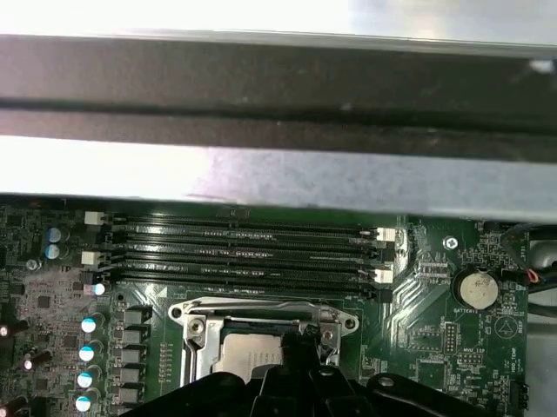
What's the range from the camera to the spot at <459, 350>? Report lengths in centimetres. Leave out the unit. 18.7
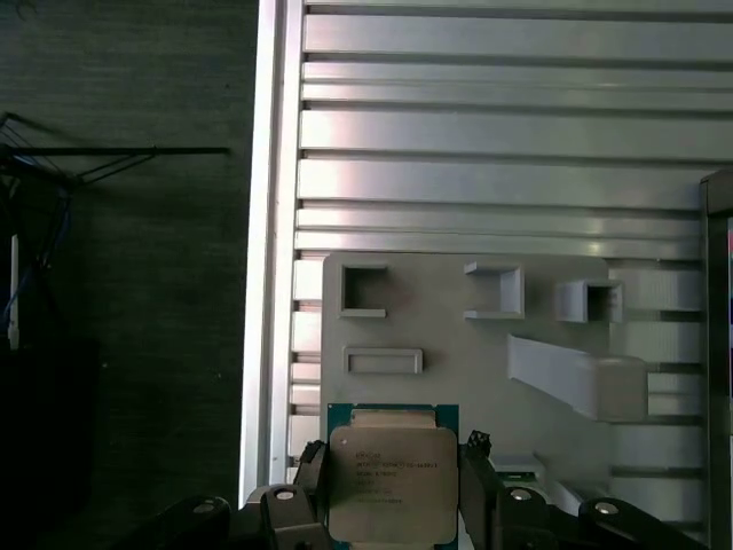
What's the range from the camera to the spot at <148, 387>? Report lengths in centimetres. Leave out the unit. 117.8
